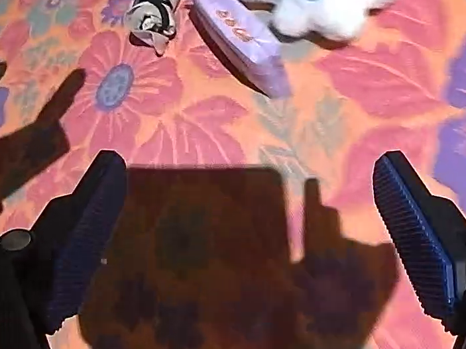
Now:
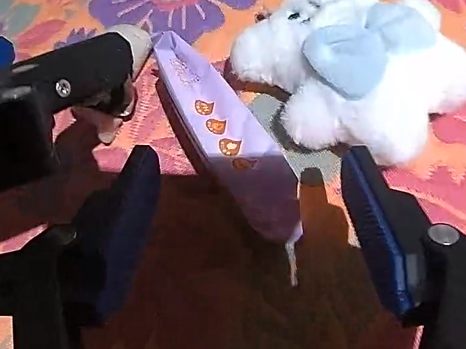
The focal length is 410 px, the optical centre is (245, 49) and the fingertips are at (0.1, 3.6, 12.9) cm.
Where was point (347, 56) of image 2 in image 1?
out of view
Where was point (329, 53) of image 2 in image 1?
out of view
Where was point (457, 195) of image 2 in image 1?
[393, 60]
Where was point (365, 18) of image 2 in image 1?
out of view
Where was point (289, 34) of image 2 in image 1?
out of view
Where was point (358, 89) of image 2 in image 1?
out of view
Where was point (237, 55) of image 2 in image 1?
out of view
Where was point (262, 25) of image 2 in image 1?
out of view
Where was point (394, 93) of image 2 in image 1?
out of view
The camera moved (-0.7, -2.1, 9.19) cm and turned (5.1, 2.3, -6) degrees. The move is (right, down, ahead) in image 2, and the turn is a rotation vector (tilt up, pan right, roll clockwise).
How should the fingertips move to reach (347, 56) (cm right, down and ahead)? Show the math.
Match in image 1: out of view, so can't triangulate
Depth ≈ 14.3 cm
Right of the camera = (x - centre x) * depth / focal length = (347 - 245) * 14.3 / 410 = 3.6 cm
Down from the camera = (y - centre y) * depth / focal length = (56 - 49) * 14.3 / 410 = 0.2 cm
Offset = (right, down, depth) - fingertips = (3.6, 0.2, 14.3) - (0.1, 3.6, 12.9) = (3.5, -3.4, 1.4) cm
Between the fingers? no
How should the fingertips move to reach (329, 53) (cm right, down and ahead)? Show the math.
Match in image 1: out of view, so can't triangulate
Depth ≈ 14.6 cm
Right of the camera = (x - centre x) * depth / focal length = (329 - 245) * 14.6 / 410 = 3.0 cm
Down from the camera = (y - centre y) * depth / focal length = (53 - 49) * 14.6 / 410 = 0.1 cm
Offset = (right, down, depth) - fingertips = (3.0, 0.1, 14.6) - (0.1, 3.6, 12.9) = (2.9, -3.5, 1.7) cm
Between the fingers? no
